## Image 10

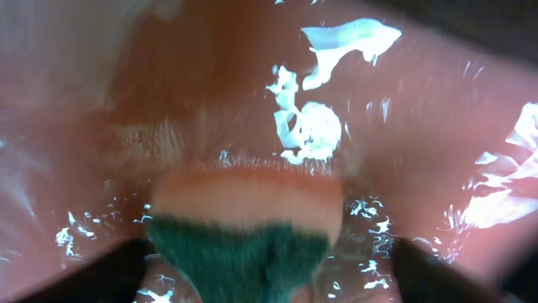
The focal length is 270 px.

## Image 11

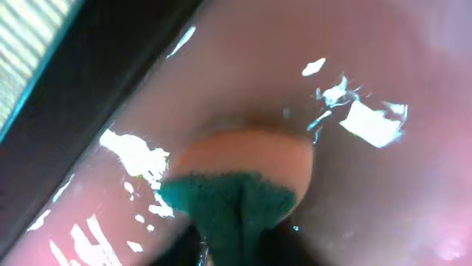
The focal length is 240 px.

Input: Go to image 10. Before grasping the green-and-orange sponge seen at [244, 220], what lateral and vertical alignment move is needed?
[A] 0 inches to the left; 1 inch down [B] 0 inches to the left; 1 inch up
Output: B
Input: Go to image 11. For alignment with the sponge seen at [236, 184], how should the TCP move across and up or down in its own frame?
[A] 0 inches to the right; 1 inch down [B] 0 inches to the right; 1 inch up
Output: B
